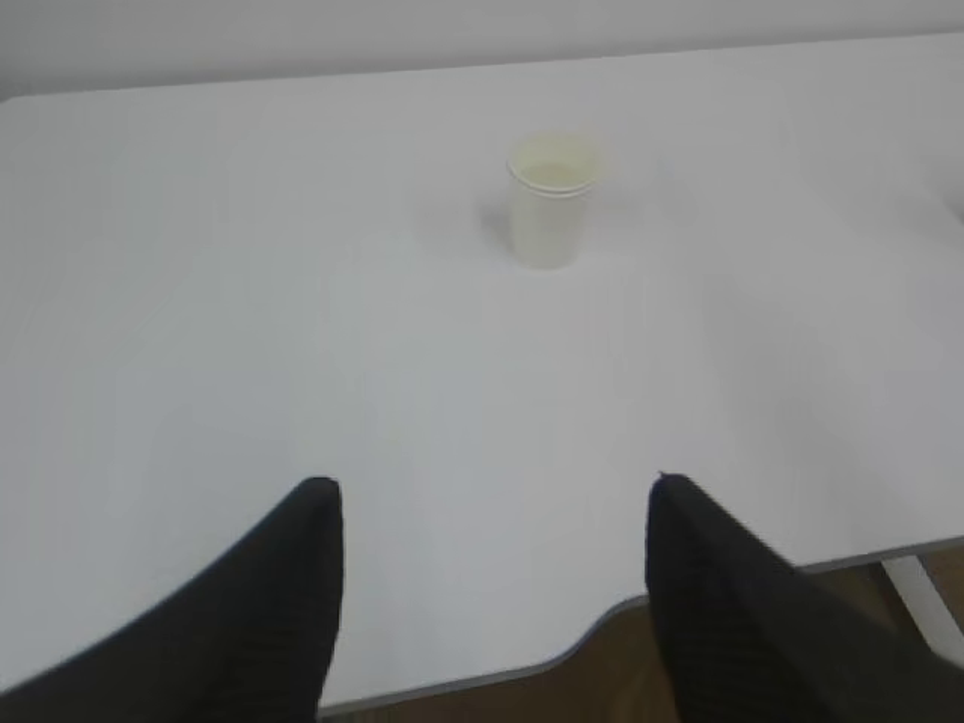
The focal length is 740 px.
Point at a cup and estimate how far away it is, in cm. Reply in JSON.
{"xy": [553, 166], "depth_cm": 54.4}
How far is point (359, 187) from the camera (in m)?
0.619
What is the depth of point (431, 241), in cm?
57.9
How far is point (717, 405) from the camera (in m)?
0.480
